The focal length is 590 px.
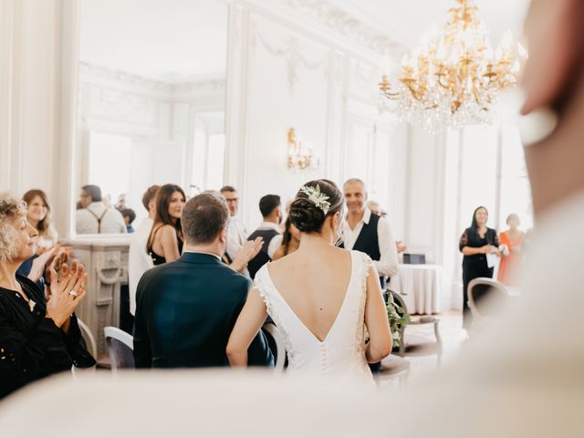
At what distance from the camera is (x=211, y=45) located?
6.90 meters

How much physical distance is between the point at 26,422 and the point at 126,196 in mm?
5782

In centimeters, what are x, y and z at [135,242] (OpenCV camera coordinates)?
(-107, 16, 398)

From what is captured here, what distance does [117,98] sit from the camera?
5.80m

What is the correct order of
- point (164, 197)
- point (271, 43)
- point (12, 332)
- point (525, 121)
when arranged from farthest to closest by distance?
1. point (271, 43)
2. point (164, 197)
3. point (12, 332)
4. point (525, 121)

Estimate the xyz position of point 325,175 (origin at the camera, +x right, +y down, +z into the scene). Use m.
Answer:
(0.50, -0.65, 8.75)

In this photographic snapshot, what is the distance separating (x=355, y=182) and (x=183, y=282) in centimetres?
252

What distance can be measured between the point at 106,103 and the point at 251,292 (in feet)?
13.1

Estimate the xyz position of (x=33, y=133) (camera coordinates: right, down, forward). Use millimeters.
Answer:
(-2267, -748, 5129)

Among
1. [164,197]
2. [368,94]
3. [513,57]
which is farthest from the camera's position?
[368,94]

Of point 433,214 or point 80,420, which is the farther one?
point 433,214

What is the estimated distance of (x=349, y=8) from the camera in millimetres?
8828

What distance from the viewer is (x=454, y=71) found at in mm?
6086

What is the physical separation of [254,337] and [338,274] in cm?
41

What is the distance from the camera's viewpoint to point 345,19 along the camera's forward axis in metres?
9.09

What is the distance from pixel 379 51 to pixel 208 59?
14.4 feet

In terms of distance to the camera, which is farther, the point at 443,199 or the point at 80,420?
the point at 443,199

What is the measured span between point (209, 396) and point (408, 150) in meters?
11.5

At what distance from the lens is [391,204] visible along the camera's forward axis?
10.7 meters

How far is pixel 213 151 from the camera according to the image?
22.7ft

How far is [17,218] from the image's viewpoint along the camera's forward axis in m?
2.46

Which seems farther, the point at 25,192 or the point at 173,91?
the point at 173,91

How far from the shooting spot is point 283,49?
8.01 meters
